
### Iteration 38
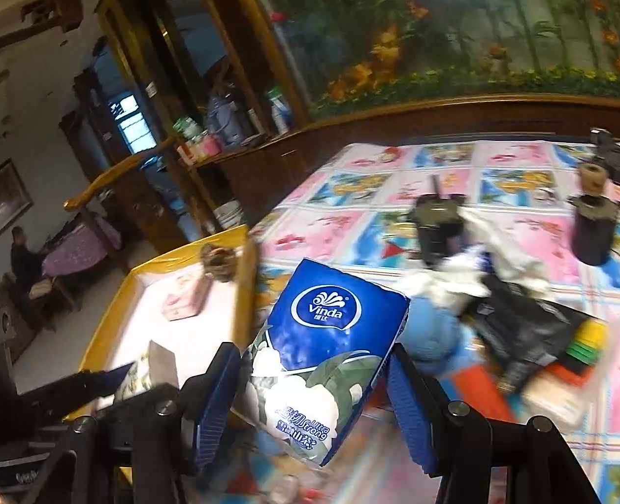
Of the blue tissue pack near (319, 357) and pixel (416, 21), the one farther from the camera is pixel (416, 21).
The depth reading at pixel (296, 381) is 101 mm.
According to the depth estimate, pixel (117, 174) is 811 mm from the camera.

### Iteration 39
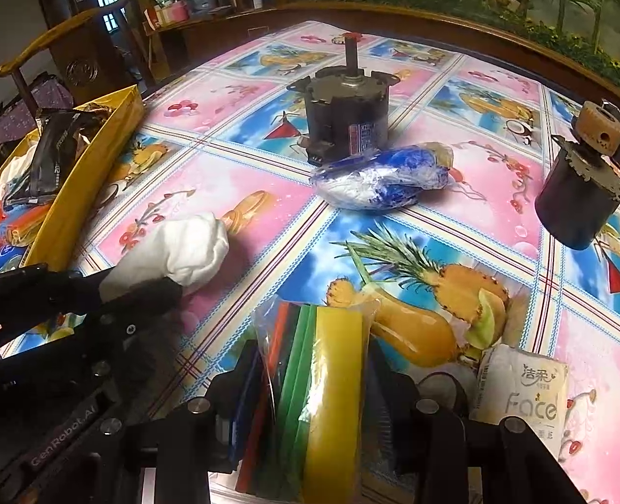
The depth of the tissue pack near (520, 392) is 95 mm.
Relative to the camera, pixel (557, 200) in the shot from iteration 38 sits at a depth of 308 mm.

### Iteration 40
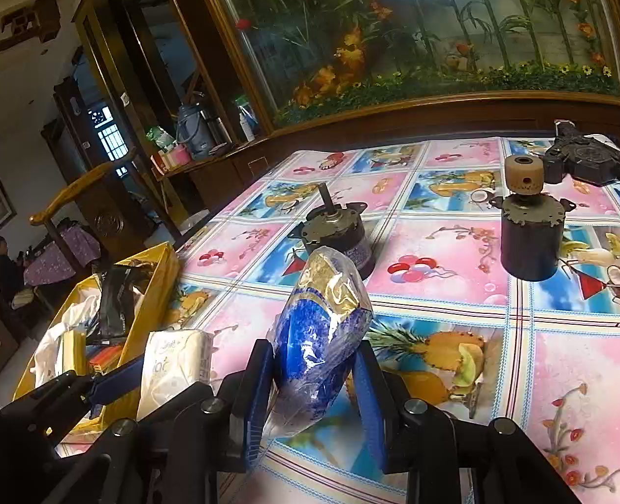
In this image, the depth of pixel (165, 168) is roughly 1981 mm.
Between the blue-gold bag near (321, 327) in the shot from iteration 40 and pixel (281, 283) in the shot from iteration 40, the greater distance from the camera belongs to pixel (281, 283) in the shot from iteration 40.
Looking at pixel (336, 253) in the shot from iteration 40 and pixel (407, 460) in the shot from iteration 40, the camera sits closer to pixel (407, 460) in the shot from iteration 40.
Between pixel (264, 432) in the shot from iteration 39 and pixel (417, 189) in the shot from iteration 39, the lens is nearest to pixel (264, 432) in the shot from iteration 39.
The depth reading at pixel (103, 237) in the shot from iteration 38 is 798 mm.
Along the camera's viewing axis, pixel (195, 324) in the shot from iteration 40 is 320 mm out.
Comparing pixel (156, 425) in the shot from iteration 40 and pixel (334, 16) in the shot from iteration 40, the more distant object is pixel (334, 16) in the shot from iteration 40.
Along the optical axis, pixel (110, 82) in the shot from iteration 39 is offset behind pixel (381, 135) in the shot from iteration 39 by 480 mm.
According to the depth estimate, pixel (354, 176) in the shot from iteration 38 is 602 mm from the camera.
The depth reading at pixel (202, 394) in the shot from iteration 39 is 128 mm.
